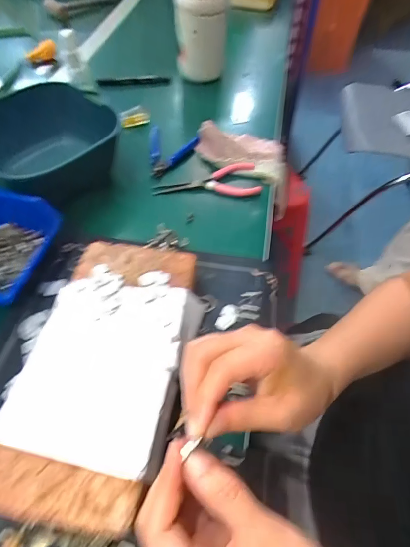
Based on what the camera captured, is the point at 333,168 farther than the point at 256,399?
Yes

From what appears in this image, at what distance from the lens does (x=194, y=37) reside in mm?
651

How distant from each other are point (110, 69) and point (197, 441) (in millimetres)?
1478

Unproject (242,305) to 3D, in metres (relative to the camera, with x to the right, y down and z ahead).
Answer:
(0.040, 0.034, 0.342)

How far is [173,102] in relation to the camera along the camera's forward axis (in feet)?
2.099

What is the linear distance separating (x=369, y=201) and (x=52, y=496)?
121.8 cm

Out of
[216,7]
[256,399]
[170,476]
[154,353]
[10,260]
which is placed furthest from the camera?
[216,7]

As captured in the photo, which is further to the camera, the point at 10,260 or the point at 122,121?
the point at 122,121

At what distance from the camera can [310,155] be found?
214.5 cm

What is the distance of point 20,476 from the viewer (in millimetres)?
217

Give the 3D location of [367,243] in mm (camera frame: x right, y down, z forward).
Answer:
(680, -126, 1348)

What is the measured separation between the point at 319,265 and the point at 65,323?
4.348ft

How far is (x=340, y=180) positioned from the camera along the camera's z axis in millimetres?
1800

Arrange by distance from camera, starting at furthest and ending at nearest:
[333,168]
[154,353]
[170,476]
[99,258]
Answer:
[333,168]
[99,258]
[154,353]
[170,476]

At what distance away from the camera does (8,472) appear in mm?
219

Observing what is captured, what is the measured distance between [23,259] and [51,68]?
0.543 metres

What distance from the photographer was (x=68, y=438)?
0.231 meters

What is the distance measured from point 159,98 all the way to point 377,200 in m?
0.863

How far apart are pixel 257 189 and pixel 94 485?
378 millimetres

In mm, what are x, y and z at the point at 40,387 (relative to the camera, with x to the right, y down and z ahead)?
(-130, 90, 254)

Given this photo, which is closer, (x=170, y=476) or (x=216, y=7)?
(x=170, y=476)

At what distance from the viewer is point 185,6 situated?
1.745ft

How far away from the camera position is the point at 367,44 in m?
2.161
